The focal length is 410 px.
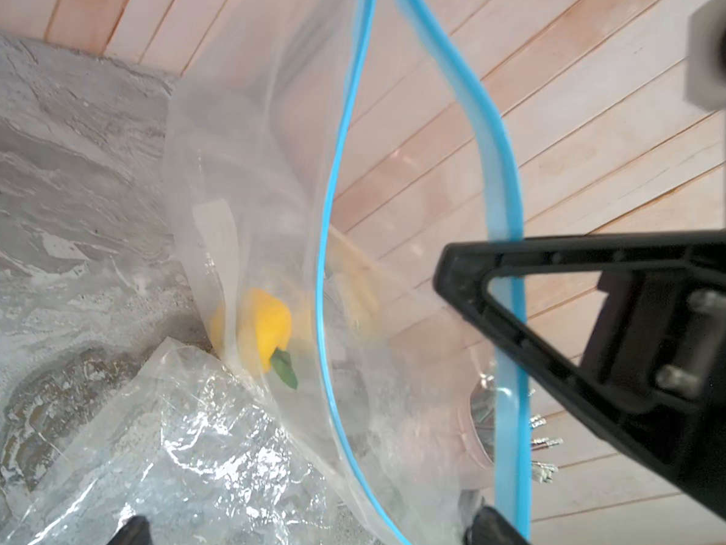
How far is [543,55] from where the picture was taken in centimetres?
54.9

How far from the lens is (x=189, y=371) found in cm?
35.1

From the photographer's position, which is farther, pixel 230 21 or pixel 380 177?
pixel 380 177

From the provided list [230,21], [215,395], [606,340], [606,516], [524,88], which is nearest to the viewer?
[606,340]

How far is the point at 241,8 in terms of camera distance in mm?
504

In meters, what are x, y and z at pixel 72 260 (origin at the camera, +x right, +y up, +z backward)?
(-0.239, 0.009, -0.308)

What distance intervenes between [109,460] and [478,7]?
2.030 ft

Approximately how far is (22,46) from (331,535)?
0.54m

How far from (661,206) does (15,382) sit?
0.67 m

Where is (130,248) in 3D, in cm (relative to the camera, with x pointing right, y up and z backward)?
(-21.7, 2.1, -35.8)

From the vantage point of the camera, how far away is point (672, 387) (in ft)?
0.40

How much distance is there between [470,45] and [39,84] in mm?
500

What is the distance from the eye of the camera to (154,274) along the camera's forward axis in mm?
367

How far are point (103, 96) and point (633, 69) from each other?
594 millimetres

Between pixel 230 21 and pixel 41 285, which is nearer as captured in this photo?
pixel 41 285

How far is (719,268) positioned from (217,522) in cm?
34.2

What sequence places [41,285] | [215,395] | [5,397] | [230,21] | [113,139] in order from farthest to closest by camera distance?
[230,21], [113,139], [215,395], [41,285], [5,397]

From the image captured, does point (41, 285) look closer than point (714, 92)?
No

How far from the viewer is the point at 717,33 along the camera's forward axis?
141mm

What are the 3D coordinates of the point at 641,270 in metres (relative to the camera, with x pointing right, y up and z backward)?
(0.076, 0.000, -0.125)

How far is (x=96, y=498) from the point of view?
0.25 meters

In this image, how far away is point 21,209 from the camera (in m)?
0.29

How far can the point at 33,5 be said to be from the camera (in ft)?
1.17
